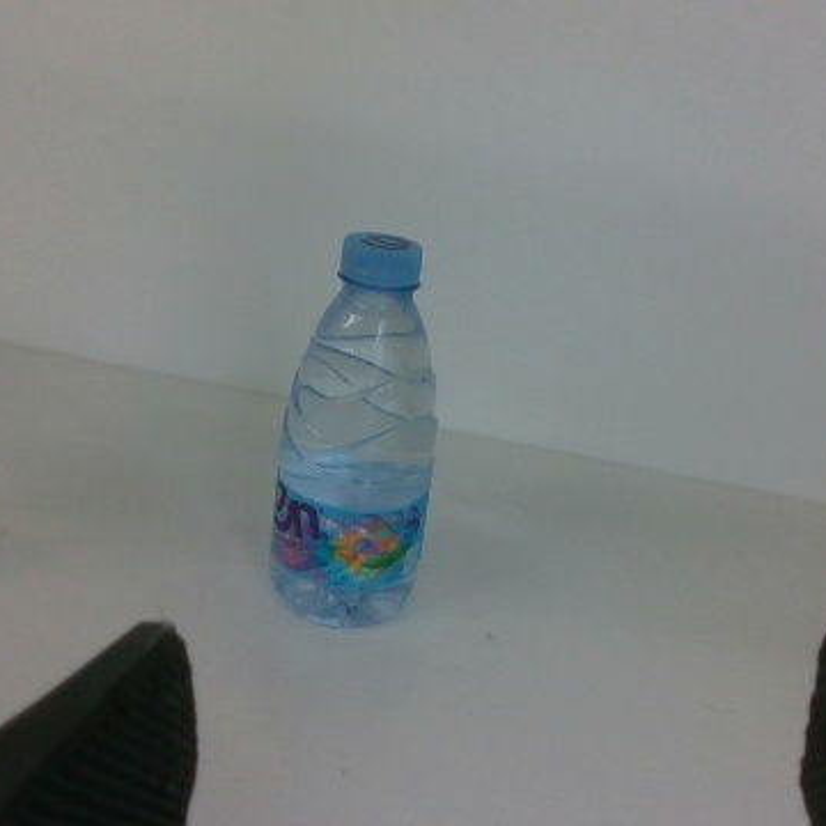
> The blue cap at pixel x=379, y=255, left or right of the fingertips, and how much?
Something like 37 mm left.
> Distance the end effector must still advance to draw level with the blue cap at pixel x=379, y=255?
Approximately 302 mm.
